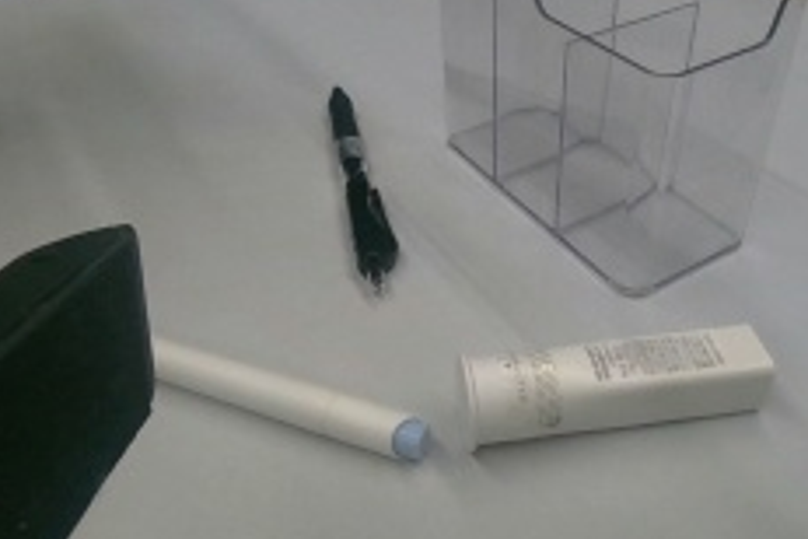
Tell me how wide the white tube at column 617, row 379 is. Measure in inches. Tell me briefly. Roughly 1 inch.
Actual length of the white tube at column 617, row 379, please. Measure in inches. Tell me briefly. It's 3 inches long.
Now find how far the white tube at column 617, row 379 is from the white pen at column 285, row 397. Measure in inches. Tell me briefly. Estimated: 4 inches.
Estimate how far from the lens the white tube at column 617, row 379 is. Measure in inches. Tell me briefly. It's about 8 inches away.
